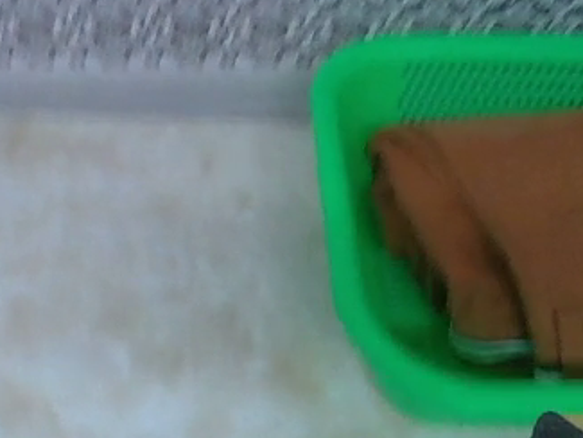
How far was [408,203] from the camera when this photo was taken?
1.335 ft

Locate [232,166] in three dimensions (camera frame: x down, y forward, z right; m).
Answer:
(-0.040, 0.527, -0.045)

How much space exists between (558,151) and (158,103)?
11.67 inches

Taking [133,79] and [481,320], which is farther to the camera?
[133,79]

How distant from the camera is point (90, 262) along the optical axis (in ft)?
1.504

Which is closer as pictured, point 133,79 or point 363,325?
point 363,325

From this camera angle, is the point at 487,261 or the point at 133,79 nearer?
the point at 487,261

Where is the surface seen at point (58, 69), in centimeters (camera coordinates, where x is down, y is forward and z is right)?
(-12.0, 53.9, -18.5)

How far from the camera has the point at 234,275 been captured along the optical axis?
0.463 metres

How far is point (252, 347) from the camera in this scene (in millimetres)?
430

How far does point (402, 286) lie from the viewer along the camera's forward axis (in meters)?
0.458

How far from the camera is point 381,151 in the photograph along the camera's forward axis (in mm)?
440

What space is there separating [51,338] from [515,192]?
0.919ft

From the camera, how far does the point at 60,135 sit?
53.4 centimetres

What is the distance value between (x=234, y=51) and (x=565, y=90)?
237 mm

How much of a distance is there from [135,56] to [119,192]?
114 millimetres

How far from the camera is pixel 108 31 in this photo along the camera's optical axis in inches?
20.38

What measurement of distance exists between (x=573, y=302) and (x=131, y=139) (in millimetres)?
325

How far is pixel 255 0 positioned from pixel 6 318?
0.924 feet

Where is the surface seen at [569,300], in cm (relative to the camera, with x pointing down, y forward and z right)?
(4.0, 37.6, 13.6)

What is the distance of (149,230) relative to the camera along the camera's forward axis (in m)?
0.481
